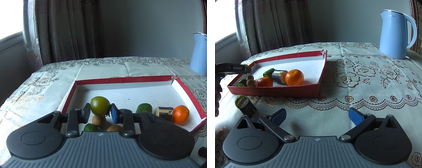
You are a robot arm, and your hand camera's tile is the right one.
Operator: distance camera the small green fruit at (238, 99)
Robot: 16.5 cm, roughly.
Operator: Checking: how far is the spot at (323, 41) from my camera right now?
Robot: 113.4 cm from the camera.
Operator: Which has the larger distance to the camera, the spot at (369, 63) or the spot at (346, 8)?
Robot: The spot at (346, 8) is farther.
Operator: What's the camera depth reading for the spot at (368, 83)?
Robot: 20.2 cm or so.
Operator: The spot at (259, 64) and the spot at (398, 65): which one is nearer to the camera?
Robot: The spot at (398, 65).
Operator: Say the depth of the spot at (262, 58).
Robot: I'd say 47.5 cm.
